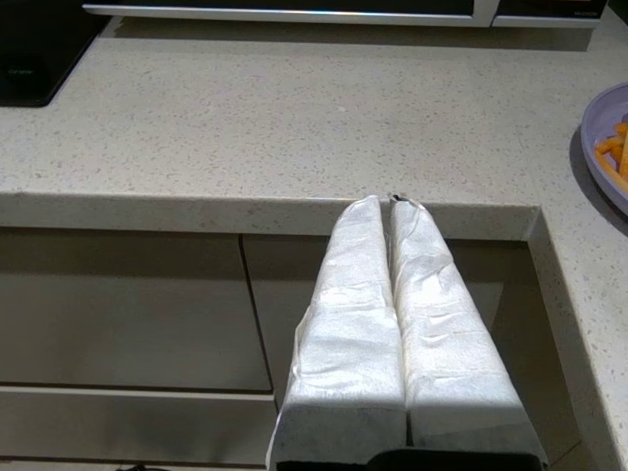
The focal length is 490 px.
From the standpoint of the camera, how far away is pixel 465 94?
16.25 inches

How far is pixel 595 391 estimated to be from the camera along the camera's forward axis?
0.26m

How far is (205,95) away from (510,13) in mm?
287

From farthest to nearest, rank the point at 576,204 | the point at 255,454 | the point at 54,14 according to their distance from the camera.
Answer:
the point at 255,454 > the point at 54,14 > the point at 576,204

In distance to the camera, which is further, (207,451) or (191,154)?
(207,451)

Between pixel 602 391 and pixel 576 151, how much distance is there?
19.4 cm

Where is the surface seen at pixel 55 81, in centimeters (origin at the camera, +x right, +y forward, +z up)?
(-22.3, 43.3, 13.3)

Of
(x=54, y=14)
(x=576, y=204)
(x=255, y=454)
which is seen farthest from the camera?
(x=255, y=454)

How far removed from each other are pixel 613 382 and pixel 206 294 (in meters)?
0.34

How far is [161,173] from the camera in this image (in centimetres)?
36.1

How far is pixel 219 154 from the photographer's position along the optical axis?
1.214ft

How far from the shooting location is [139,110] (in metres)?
0.41

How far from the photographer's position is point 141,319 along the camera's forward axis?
51.1cm

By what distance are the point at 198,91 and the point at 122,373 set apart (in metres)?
0.38

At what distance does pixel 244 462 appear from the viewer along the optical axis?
0.89 metres

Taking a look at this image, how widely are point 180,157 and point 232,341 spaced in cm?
24.2

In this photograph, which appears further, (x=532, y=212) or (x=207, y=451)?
(x=207, y=451)

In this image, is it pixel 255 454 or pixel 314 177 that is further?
pixel 255 454

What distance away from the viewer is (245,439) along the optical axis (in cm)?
78.5

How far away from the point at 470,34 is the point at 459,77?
0.08 meters

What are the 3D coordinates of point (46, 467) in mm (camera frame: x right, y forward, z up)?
(-516, 959, -448)

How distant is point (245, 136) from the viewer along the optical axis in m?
0.38

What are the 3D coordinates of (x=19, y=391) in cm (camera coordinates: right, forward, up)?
(-39.8, 67.6, -21.2)
